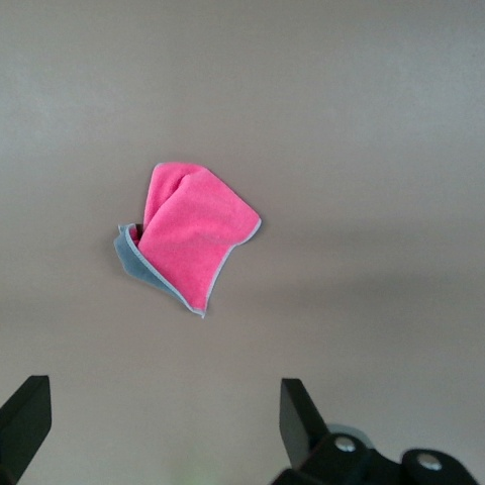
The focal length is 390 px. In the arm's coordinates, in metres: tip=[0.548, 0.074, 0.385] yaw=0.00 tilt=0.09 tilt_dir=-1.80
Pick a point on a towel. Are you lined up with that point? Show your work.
Towel: pixel (196, 219)
Spot straight below the gripper: (190, 232)
Gap right in the picture ≈ 0.009 m
Gap up in the picture ≈ 0.018 m
Picture right, in the arm's axes = (cos(yaw), sin(yaw)) = (cos(0.00), sin(0.00)) = (1.000, 0.000)
Picture up, in the arm's axes = (-sin(yaw), cos(yaw)) = (0.000, 1.000)
Move = gap right * picture right + gap up * picture up = 0.009 * (1.000, 0.000) + 0.018 * (0.000, 1.000) = (0.009, 0.018) m
New position = tip + move = (0.548, 0.074) + (0.009, 0.018) = (0.557, 0.092) m
Distance to move = sqrt(0.009^2 + 0.018^2) = 0.02012 m
Lined up (within 0.02 m)? 0.02012 >= 0.02, so no
